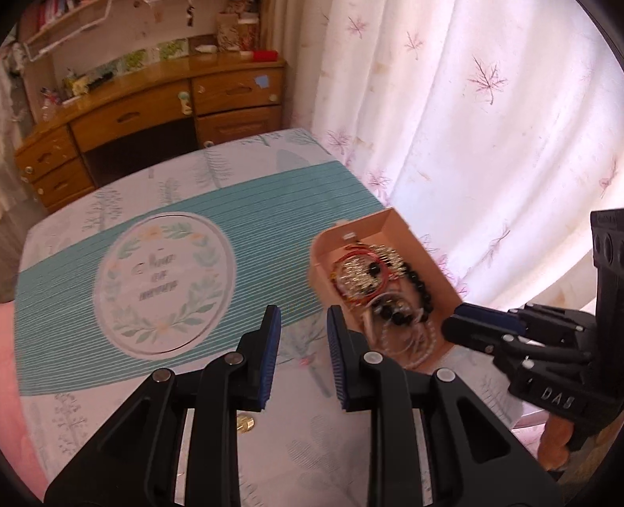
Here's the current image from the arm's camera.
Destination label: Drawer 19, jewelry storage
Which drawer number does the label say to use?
The label says drawer 19.
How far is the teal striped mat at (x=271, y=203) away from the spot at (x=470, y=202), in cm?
33.1 cm
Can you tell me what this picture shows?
A black gripper reaches toward an open container of beaded jewelry on a patterned cover, with a wooden desk and a light curtain behind.
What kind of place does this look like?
A room in a home
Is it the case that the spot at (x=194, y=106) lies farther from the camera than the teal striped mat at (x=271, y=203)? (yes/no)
yes
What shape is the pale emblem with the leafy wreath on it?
It is round.
